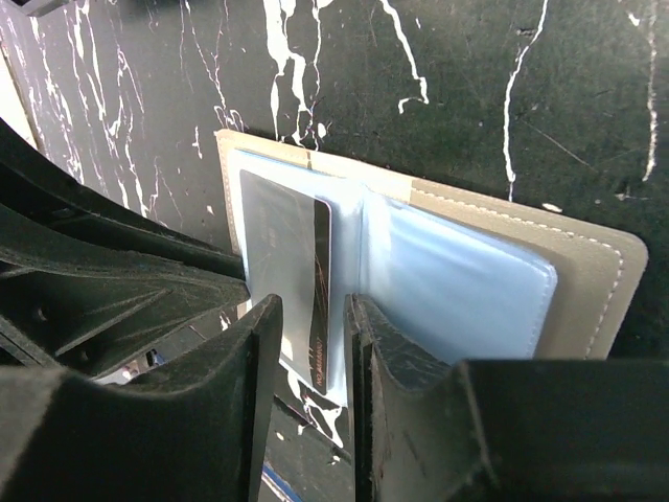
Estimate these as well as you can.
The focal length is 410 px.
Is the dark card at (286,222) less than 6.2 cm from the gripper's fingertips? Return a boolean.

true

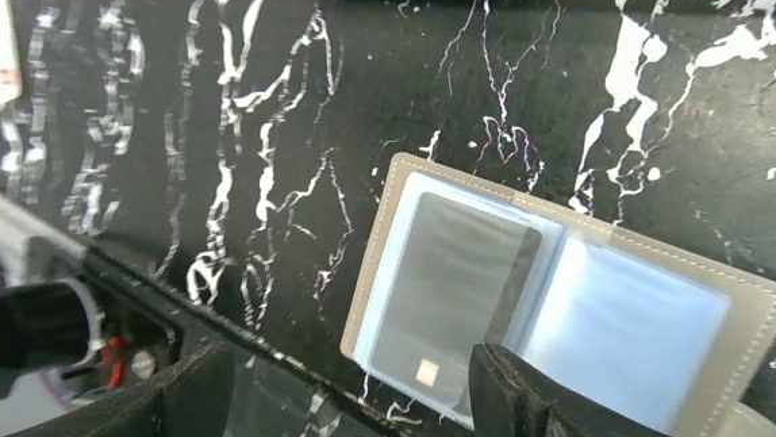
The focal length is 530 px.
Is the grey credit card less than 20 cm from the gripper's fingertips? Return a boolean.

true

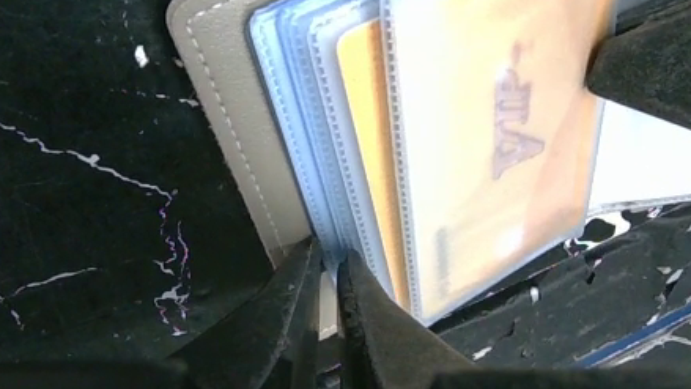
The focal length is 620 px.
Is the gold-orange card at (493,115) less than 3 cm from the gripper's fingertips? Return a boolean.

false

